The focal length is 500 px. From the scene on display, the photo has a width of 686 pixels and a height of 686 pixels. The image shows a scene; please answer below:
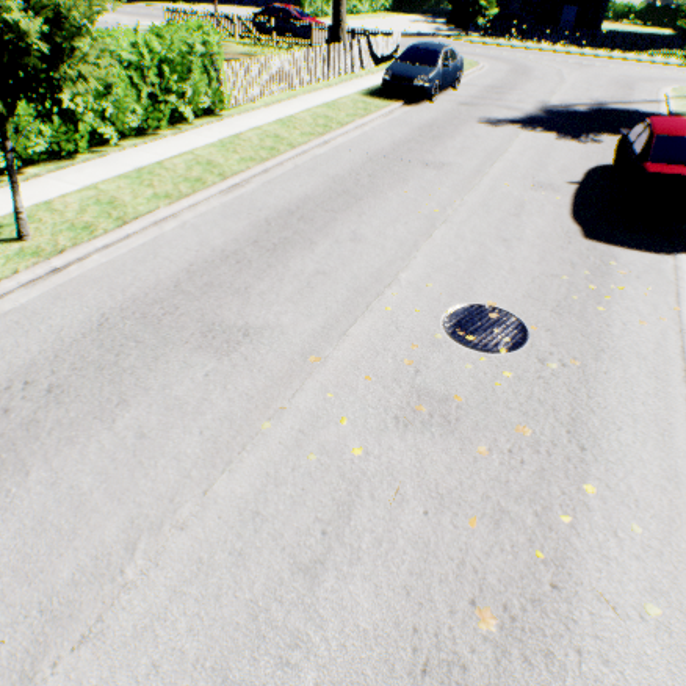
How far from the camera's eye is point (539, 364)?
5.95m

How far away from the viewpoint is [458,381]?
5680mm

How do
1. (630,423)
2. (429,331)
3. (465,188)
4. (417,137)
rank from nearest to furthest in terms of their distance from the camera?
(630,423)
(429,331)
(465,188)
(417,137)

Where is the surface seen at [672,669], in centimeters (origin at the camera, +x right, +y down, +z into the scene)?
(228, 225, 334)

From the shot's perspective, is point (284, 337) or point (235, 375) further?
point (284, 337)

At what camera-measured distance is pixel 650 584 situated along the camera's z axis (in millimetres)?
3802

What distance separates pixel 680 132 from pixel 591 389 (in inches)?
264

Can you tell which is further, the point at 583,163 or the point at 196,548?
the point at 583,163

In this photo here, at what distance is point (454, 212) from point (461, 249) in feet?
5.42

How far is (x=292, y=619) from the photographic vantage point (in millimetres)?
3654

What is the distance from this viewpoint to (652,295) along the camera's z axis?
731cm

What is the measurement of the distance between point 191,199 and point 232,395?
546 cm

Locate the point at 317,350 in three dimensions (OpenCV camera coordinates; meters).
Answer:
(-0.30, 0.07, 6.12)

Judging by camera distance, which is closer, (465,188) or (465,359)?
(465,359)

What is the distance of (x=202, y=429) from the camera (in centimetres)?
509

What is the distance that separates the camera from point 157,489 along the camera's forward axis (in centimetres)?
454

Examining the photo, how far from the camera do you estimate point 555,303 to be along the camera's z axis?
23.2 ft

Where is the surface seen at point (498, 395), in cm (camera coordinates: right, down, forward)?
(175, 58, 550)

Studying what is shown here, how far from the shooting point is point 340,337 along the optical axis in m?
6.33

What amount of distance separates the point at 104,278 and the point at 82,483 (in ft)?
12.2

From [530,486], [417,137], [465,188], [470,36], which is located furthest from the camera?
[470,36]

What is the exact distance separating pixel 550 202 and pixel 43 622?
10423mm

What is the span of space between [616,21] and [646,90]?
57.6 meters
